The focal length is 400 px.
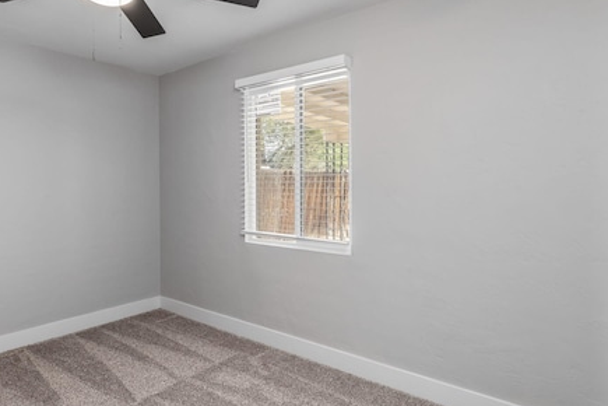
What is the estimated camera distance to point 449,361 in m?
2.38

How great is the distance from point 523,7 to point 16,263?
3858mm

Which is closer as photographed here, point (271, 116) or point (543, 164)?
point (543, 164)

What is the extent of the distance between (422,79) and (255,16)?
1.19 metres

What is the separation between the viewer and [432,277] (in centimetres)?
241

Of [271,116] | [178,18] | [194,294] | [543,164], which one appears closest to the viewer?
[543,164]

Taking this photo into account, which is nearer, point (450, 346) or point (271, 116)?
point (450, 346)

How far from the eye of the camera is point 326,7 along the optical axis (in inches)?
102

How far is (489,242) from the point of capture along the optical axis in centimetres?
223

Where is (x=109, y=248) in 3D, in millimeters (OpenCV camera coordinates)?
(-1837, 424, 3718)

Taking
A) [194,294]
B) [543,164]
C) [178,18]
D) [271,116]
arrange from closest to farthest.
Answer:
1. [543,164]
2. [178,18]
3. [271,116]
4. [194,294]

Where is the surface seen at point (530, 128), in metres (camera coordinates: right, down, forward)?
(1.14, -0.38, 2.08)

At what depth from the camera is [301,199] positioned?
3031 mm

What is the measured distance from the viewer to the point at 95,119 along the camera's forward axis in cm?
356

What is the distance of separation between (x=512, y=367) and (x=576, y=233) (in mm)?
775

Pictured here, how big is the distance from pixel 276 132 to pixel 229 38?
0.80 metres

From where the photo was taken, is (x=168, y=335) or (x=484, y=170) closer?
(x=484, y=170)

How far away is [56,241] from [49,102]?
1.17 m

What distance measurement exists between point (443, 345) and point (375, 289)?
0.51m

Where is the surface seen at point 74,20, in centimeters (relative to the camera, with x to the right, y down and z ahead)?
(-157, -125, 264)

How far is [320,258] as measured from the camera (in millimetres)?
2907

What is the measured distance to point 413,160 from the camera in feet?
8.07

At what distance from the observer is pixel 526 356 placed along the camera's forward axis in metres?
2.14
